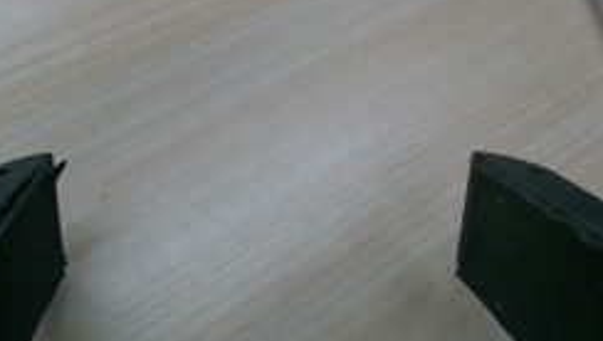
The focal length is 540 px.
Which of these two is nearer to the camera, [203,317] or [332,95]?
[203,317]

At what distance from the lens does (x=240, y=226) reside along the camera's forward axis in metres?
0.11

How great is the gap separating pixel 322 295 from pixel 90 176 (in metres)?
0.05

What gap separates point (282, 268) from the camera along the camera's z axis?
0.11 meters

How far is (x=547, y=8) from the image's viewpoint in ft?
0.52

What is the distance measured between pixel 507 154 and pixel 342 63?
44 millimetres

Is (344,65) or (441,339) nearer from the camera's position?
(441,339)

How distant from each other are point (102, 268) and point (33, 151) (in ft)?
0.10

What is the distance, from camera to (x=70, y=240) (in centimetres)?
10.4

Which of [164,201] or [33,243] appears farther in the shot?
[164,201]

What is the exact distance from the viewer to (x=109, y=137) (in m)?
0.12

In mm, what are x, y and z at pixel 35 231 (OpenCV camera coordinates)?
(-39, 9, 75)

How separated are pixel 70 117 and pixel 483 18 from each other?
0.11 m

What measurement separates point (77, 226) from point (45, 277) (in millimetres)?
27

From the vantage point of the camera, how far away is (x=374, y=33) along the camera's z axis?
14.3cm

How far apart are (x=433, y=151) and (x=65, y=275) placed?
86mm

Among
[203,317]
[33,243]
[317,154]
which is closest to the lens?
[33,243]

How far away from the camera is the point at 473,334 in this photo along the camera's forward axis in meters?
0.11

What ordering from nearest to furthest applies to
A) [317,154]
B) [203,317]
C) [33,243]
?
[33,243], [203,317], [317,154]

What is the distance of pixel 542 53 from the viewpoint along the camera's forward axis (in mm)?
151

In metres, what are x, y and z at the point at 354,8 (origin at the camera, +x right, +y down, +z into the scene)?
(0.014, -0.044, 0.146)

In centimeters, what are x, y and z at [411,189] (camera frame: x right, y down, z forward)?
(2.4, 0.4, 12.5)

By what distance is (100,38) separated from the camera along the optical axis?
0.13 m
